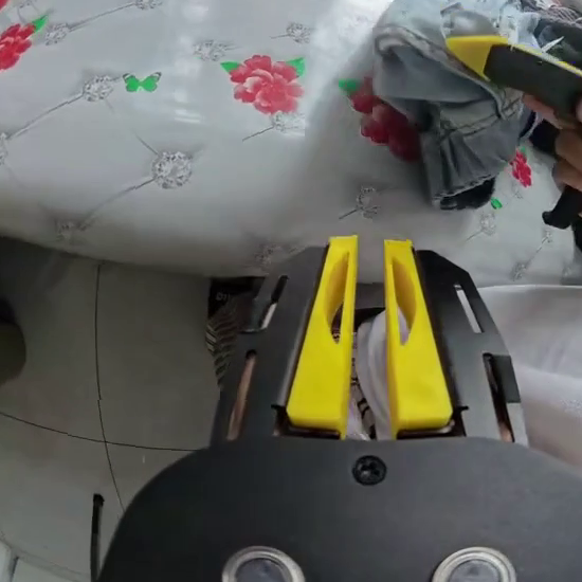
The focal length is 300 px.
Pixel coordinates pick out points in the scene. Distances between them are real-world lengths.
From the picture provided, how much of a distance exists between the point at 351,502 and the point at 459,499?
1.9 centimetres

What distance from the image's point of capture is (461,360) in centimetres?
6.8

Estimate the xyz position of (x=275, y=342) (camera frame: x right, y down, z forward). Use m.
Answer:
(-0.005, 0.014, 0.085)

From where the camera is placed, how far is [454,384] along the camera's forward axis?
0.211ft

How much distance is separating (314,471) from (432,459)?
0.02 m

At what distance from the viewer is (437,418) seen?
0.06m

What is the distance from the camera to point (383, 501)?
46 mm

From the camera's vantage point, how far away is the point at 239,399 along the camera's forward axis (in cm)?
7.5

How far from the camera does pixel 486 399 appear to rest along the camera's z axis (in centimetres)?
5.9

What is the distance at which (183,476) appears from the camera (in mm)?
56

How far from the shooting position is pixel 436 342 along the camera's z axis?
0.245 feet

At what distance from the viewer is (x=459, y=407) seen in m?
0.06

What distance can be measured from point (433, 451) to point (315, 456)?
0.02 m

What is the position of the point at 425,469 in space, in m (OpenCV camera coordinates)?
(0.023, 0.035, 0.048)

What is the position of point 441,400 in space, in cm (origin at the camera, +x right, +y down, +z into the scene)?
(3.4, 2.7, 6.3)
